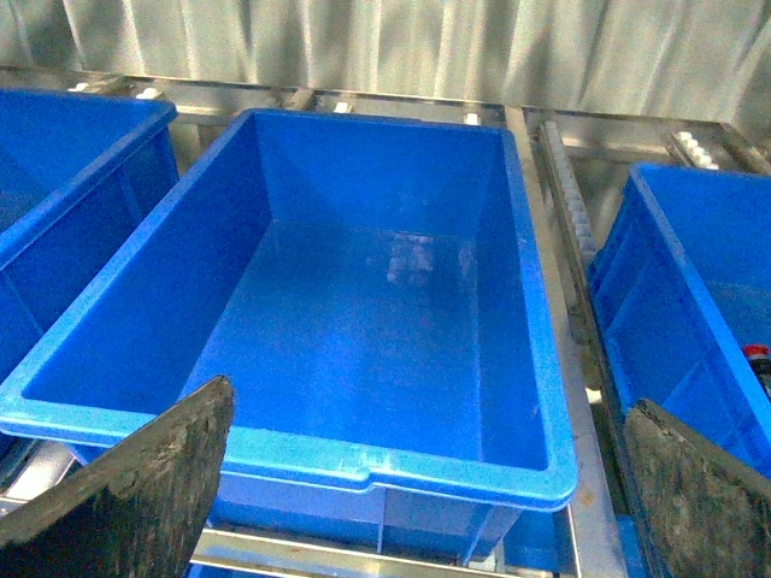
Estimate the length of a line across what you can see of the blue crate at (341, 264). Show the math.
True span ≈ 34.7 cm
Edges: (79, 300), (555, 353)
Span in pixels = √((555 − 79)² + (353 − 300)²) = 479 px
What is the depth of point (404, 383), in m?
0.523
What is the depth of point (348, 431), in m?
0.476
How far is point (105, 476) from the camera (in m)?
0.070
